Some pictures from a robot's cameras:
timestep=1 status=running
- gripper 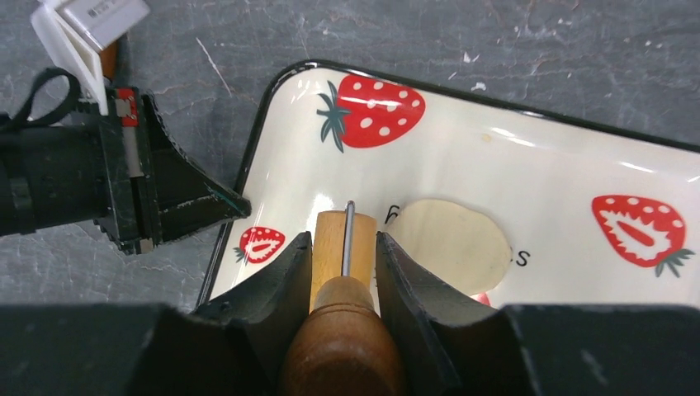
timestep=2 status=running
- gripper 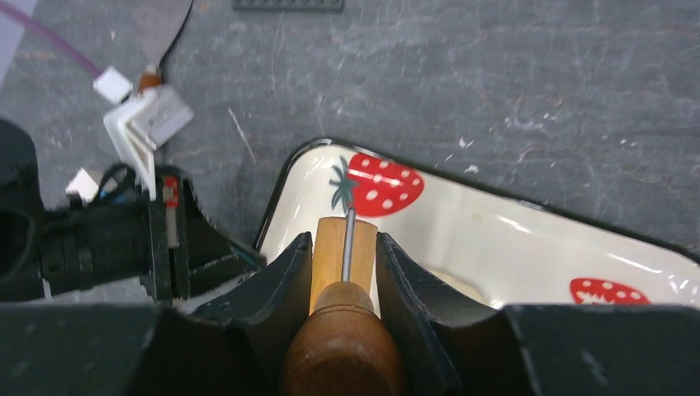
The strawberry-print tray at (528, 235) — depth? About 28.9 centimeters.
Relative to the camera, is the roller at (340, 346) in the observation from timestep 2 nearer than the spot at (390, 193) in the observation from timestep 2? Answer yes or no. Yes.
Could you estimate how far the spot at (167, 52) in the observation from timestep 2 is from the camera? About 41.0 centimeters.
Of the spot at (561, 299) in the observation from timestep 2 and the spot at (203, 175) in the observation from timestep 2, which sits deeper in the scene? The spot at (203, 175) in the observation from timestep 2.
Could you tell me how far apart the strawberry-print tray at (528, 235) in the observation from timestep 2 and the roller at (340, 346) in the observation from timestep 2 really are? About 25.9 centimeters.
